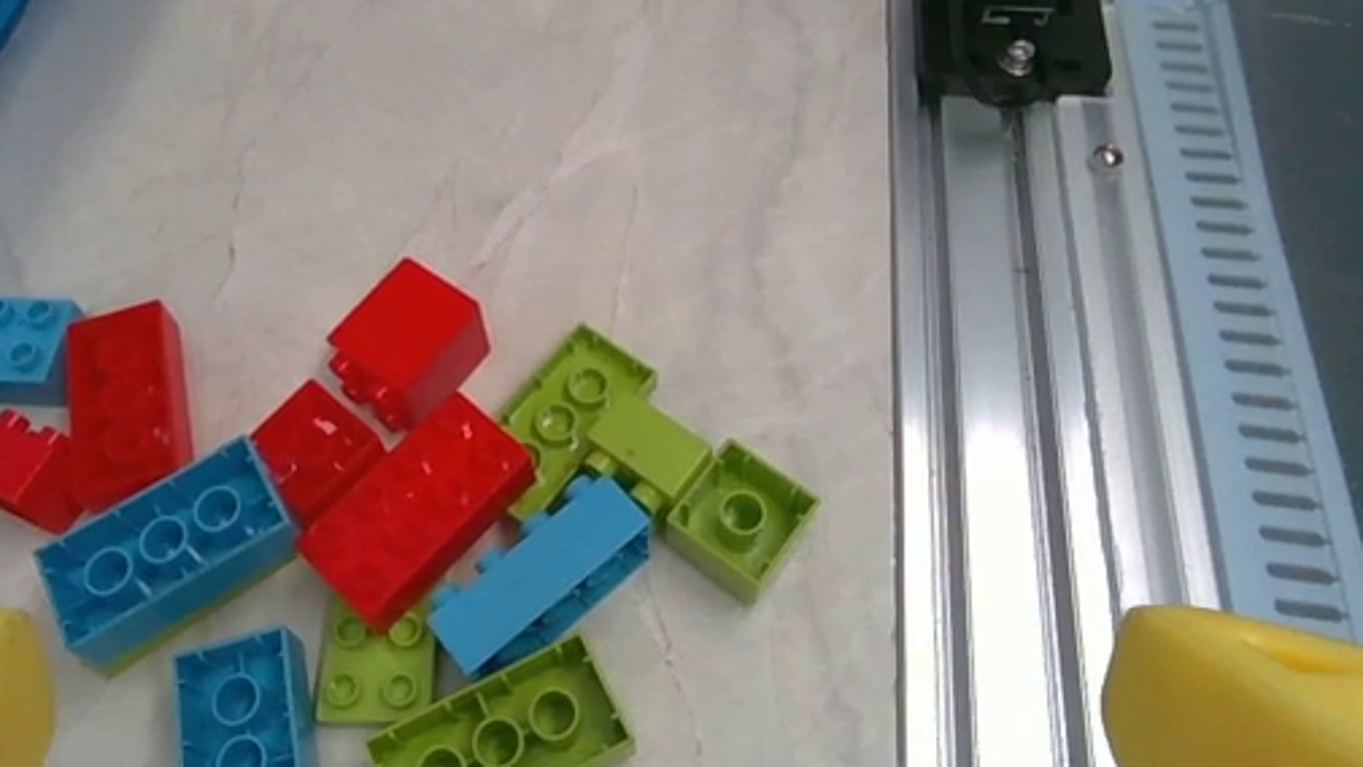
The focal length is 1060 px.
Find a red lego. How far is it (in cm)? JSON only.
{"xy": [387, 538], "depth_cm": 28.9}
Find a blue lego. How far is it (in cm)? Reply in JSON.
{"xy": [244, 700], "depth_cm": 28.3}
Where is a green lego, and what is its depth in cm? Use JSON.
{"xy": [538, 727], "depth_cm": 27.0}
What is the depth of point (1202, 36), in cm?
41.5
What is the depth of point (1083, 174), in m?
0.381
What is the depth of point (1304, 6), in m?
0.419
